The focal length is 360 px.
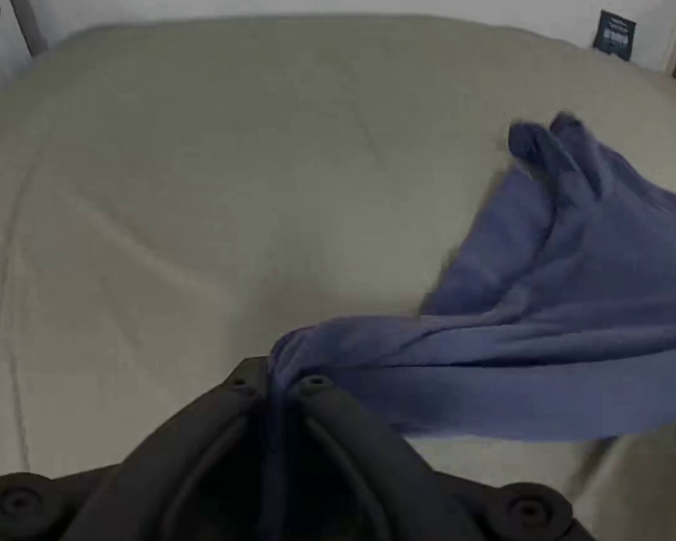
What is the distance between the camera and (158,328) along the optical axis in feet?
0.796

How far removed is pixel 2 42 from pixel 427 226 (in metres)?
1.157

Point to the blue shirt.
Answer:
(590,265)

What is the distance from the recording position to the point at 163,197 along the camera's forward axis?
0.316 meters

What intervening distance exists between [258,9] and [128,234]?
0.815 metres

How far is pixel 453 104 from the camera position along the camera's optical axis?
1.468 ft

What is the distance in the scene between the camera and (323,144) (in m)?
0.374

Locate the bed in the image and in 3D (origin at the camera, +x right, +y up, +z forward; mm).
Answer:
(166, 186), at (-172, 83, 325)

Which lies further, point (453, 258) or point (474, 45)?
point (474, 45)

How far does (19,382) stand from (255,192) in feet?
0.894

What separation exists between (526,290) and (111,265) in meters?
0.333

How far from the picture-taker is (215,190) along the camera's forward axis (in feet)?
1.069

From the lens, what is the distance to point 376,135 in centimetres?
39.1

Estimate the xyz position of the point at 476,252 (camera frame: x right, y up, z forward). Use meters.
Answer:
(0.113, 0.012, 0.281)

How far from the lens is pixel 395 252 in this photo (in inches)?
11.72

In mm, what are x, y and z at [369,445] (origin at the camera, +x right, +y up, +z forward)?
(8, -37, 72)

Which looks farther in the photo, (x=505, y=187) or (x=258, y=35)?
(x=258, y=35)

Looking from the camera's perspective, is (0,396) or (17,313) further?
(17,313)

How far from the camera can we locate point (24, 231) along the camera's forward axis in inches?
10.95
